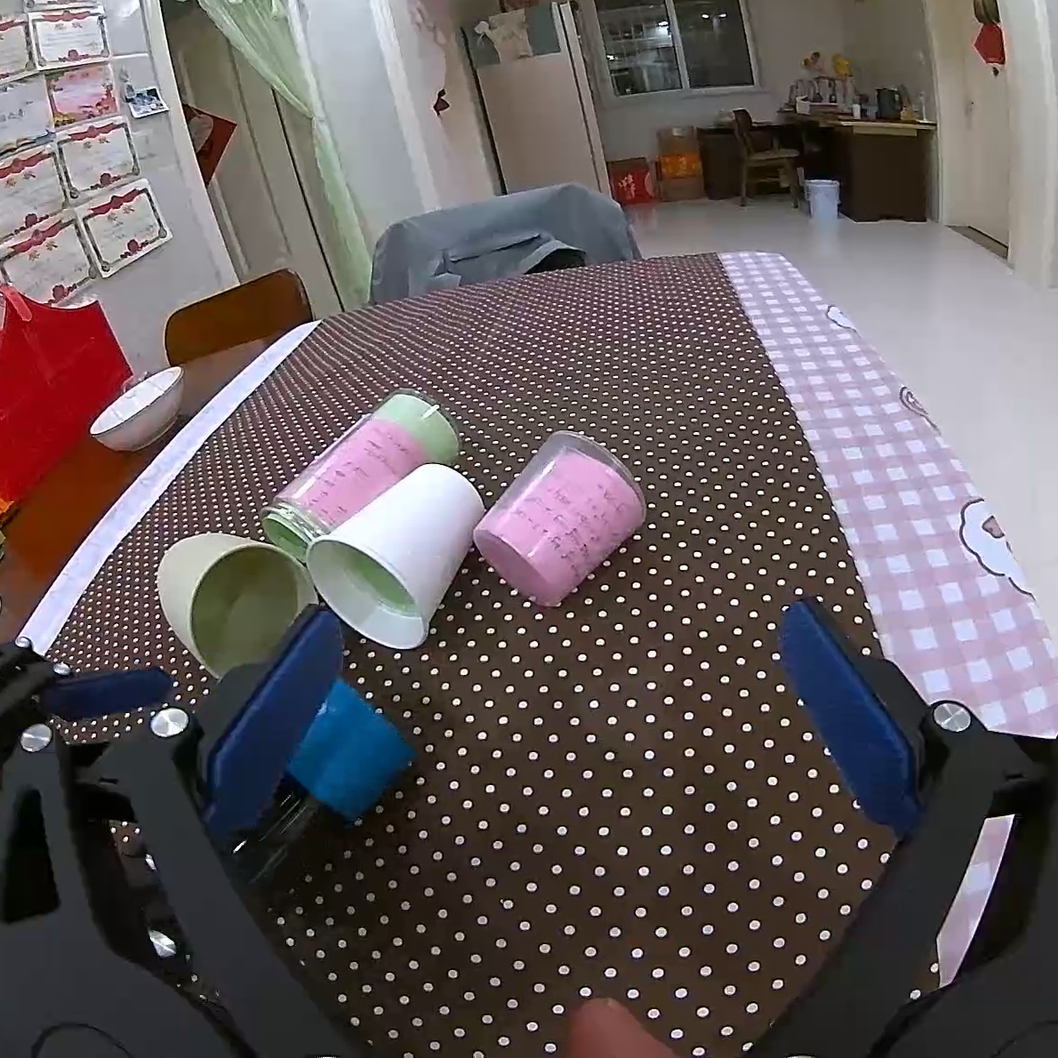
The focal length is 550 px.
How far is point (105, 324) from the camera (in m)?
0.80
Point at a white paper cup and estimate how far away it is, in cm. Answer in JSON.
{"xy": [387, 566], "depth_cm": 23.2}
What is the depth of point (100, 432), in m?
0.54
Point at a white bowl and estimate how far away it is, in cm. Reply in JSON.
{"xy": [149, 405], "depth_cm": 56.4}
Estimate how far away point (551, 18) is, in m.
2.79
